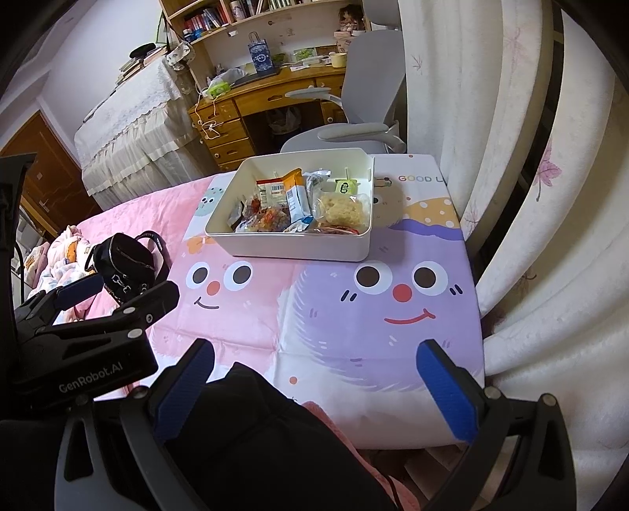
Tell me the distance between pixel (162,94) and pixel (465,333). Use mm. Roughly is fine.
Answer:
1872
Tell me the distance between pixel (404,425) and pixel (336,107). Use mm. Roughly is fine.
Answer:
1405
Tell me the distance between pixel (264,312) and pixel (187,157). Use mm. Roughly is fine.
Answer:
1480
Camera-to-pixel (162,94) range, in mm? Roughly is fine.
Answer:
1000
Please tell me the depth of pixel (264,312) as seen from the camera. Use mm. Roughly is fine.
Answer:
416
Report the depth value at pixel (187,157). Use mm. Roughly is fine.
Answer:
1345
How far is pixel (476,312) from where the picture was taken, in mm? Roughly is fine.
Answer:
332
